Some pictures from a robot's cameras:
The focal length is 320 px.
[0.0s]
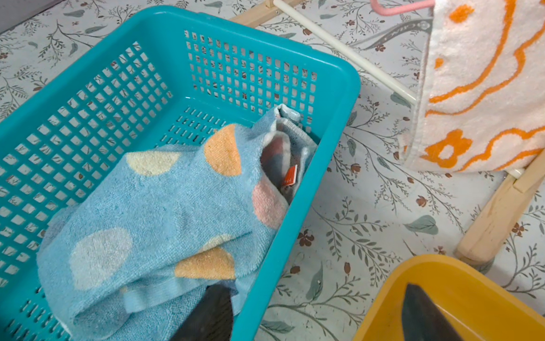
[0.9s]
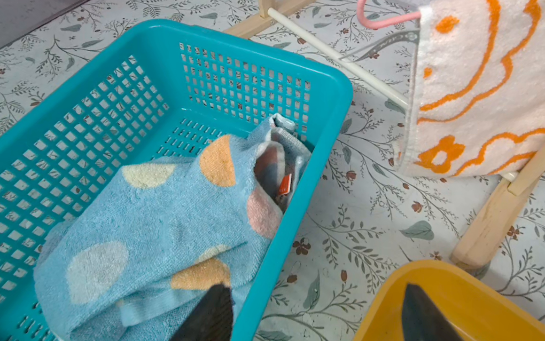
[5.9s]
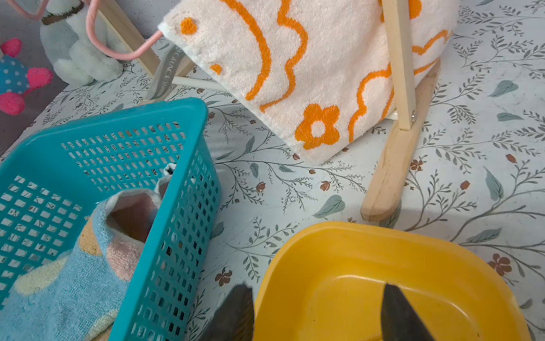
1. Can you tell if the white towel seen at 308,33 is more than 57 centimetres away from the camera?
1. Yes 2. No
2.
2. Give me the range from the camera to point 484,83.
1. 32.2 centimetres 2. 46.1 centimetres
1.
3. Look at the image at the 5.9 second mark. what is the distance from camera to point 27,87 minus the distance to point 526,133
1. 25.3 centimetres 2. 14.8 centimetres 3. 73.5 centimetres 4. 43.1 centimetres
4.
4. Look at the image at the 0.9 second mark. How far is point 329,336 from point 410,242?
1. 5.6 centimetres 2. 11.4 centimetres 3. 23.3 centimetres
2.
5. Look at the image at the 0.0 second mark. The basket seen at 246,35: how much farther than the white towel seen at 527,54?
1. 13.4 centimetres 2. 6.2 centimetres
1.
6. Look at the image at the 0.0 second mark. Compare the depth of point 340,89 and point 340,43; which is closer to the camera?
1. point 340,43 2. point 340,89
2.
